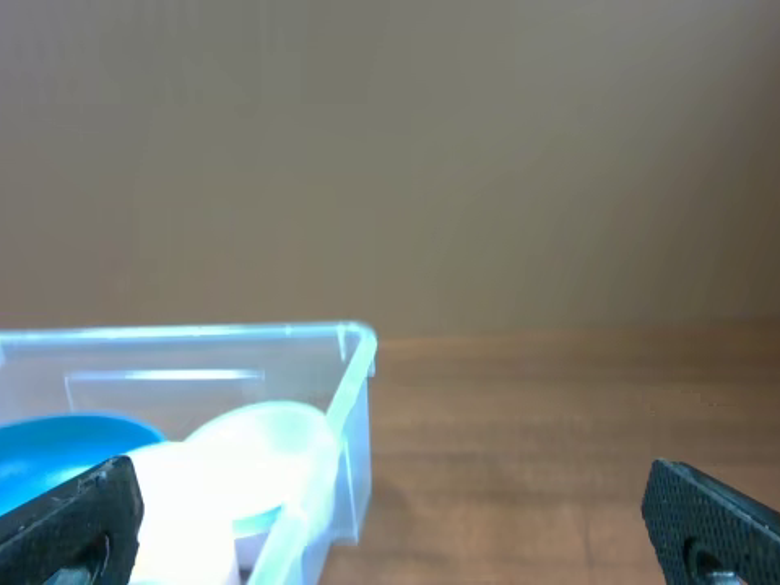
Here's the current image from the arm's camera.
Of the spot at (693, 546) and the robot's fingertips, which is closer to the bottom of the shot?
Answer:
the spot at (693, 546)
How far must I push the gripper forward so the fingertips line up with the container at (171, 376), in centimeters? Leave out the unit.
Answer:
29.7
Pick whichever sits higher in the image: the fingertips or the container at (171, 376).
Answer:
the container at (171, 376)
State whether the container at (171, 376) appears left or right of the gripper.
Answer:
left
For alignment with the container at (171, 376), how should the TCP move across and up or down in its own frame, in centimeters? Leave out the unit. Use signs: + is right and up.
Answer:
-19.8, -17.6
